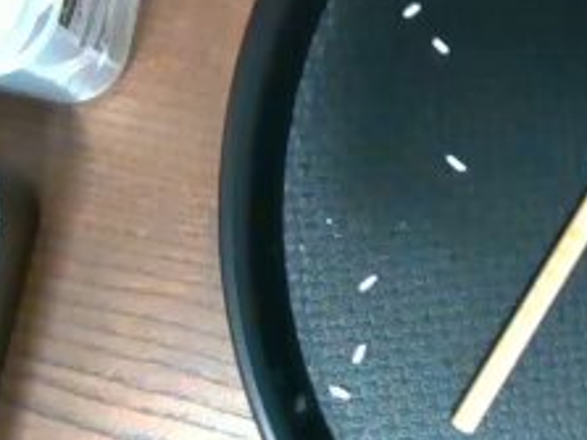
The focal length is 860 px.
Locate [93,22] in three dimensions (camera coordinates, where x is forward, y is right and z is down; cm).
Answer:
(23.7, -5.1, -5.1)

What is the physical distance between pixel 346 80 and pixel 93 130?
8.0 cm

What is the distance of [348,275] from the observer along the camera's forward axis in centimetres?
26.6

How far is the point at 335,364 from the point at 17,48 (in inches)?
4.94

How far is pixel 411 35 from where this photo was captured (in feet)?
0.870

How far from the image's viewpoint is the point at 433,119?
0.866 feet

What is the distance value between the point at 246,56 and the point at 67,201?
74 mm

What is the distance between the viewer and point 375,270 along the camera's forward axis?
0.870ft

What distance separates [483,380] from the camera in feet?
0.853

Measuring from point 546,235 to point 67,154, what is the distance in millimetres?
151

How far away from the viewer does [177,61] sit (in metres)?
0.279

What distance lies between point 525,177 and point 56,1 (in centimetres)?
14.0

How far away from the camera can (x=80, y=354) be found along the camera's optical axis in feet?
0.920

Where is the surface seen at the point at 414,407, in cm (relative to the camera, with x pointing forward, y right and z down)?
(26.2, 3.8, 5.8)

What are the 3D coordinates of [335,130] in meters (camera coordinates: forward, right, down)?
(0.267, 0.014, -0.027)

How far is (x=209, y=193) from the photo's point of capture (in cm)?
27.7

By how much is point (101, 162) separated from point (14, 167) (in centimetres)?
2.7

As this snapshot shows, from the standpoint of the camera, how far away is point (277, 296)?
0.263 meters
